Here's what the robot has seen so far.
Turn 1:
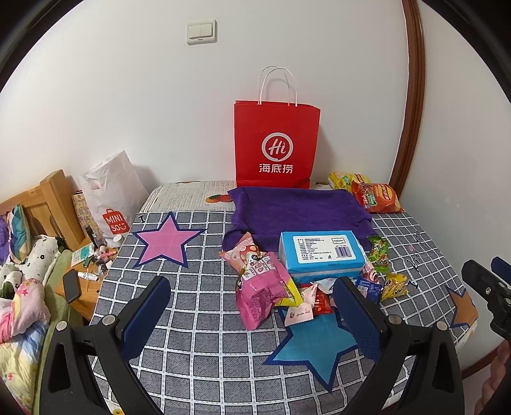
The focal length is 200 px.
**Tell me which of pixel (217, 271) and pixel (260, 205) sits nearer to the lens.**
It looks like pixel (217, 271) is nearer.

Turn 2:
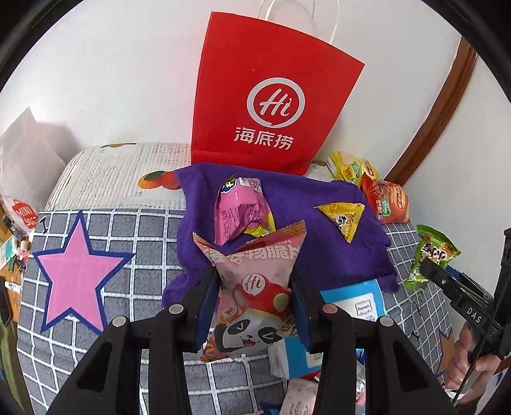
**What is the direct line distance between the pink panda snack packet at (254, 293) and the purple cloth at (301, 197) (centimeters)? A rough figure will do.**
roughly 28 cm

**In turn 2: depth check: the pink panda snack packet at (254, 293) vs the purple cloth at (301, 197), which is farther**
That would be the purple cloth.

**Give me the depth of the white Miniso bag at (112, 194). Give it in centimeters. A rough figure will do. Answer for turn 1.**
Depth: 48 cm.

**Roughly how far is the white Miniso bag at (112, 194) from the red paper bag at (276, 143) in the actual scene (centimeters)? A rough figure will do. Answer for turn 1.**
Looks like 50 cm.

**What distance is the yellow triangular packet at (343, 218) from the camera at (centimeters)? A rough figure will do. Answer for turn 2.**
I'd say 31 cm.

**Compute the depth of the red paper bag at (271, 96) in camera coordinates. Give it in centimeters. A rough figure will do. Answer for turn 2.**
Somewhere near 23 cm.

